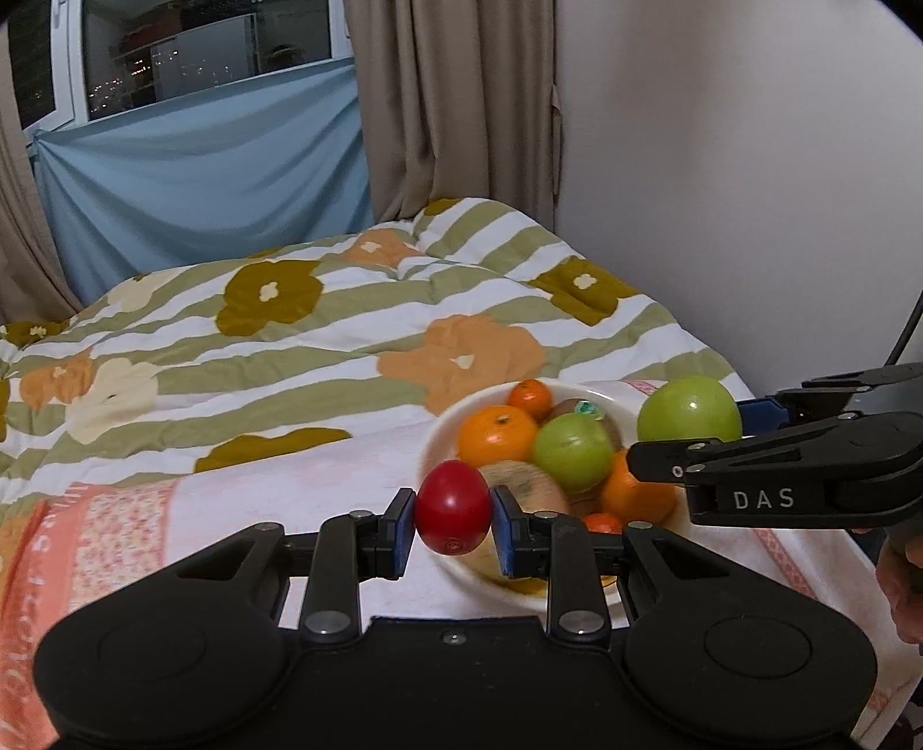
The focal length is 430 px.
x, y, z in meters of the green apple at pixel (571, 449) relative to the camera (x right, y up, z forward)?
0.072, -0.030, 0.258

